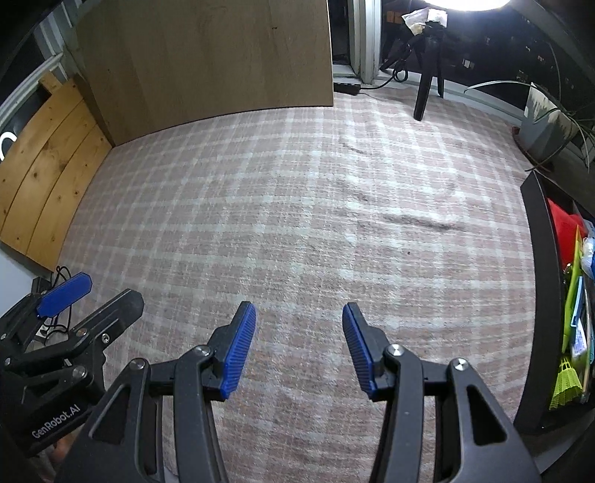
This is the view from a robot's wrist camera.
- I want to know how far the black tripod legs near (424,89) is from the point at (372,104). Measure in meters. Reply in plain English.
- roughly 0.115 m
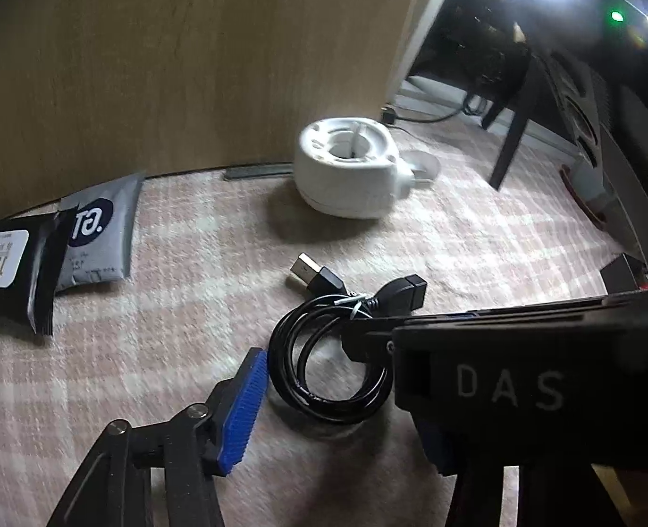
- I want to know how far the point at (561,214) is from the point at (384,215). Measure in meters. Reply in plain English.
- roughly 0.274 m
